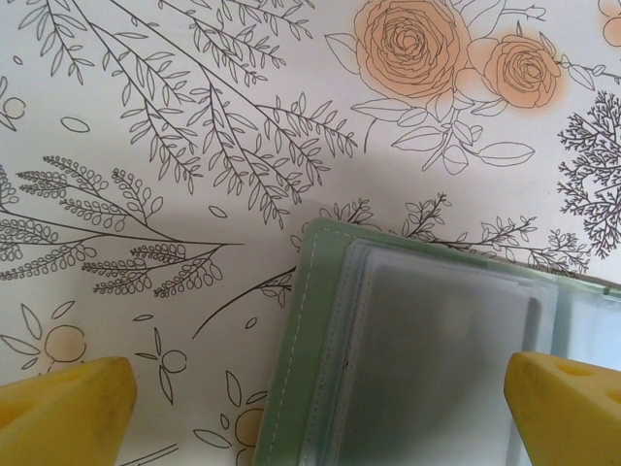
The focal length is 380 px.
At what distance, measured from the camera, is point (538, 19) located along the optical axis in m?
0.133

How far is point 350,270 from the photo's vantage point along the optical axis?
108 mm

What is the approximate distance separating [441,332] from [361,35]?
9.6 centimetres

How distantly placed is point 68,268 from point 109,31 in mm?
70

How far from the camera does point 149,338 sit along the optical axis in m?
0.106

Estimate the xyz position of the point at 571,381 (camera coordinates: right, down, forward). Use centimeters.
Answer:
(5.0, 2.9, 7.3)

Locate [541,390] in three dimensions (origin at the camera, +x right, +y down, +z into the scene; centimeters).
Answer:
(4.9, 3.4, 8.0)

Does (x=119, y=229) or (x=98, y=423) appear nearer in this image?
(x=98, y=423)

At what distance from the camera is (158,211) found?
109 mm

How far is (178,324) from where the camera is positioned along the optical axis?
0.107 m

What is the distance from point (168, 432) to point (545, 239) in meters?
0.132

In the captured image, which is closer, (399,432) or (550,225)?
(399,432)

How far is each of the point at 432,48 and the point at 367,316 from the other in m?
0.091

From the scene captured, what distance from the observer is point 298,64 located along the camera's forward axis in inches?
4.67

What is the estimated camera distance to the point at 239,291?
11.0 centimetres

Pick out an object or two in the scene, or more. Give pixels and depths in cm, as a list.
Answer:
- card holder (321, 321): 10.5 cm

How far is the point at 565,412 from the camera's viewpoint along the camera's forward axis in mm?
73

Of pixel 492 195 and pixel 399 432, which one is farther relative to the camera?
pixel 492 195
